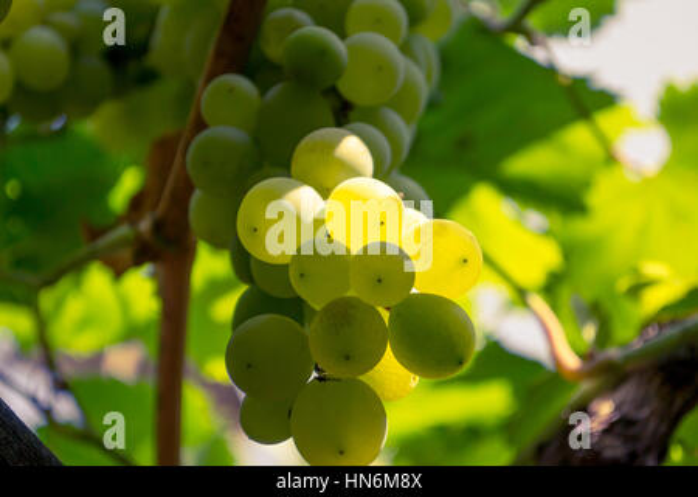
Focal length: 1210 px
The yellow-green grape at <338, 423> is how far from the camera? Roughly is fine. -> 20 cm
The spot at pixel <279, 114> is how far from the camera? Roughly is fine. -> 25 cm
The spot at pixel <329, 306> is how far from the camera? Roughly is fine. -> 21 cm
